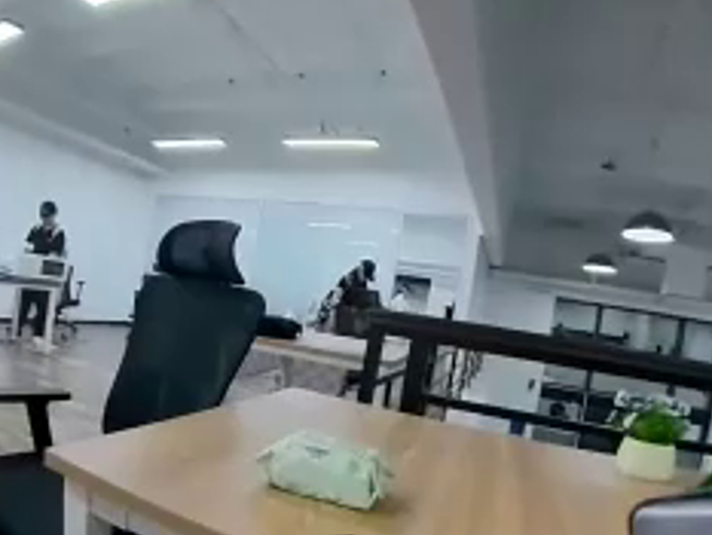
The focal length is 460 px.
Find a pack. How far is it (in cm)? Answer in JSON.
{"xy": [328, 472], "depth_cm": 58.7}
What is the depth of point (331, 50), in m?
4.22
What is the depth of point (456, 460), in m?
0.85
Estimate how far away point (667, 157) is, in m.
4.17
